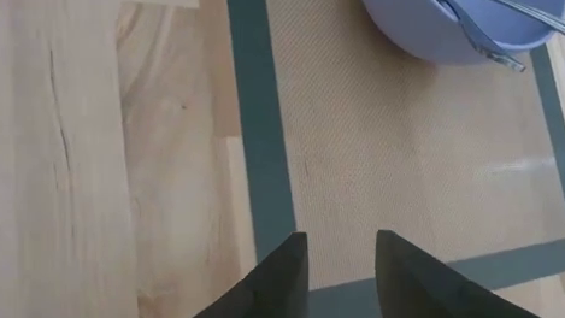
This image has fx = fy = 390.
**Question:** To center the gripper on the bowl at pixel x=417, y=22, go left or right?
**Answer:** Right

**Question:** From the tips of the fingers, how far forward along the approach axis is the bowl at pixel x=417, y=22, in meters?
**Answer:** 0.139 m

**Question:** Vertically, in the gripper's view, how far is the bowl at pixel x=417, y=22 from the jaws' center line, in meters?
**Answer:** 0.062 m up

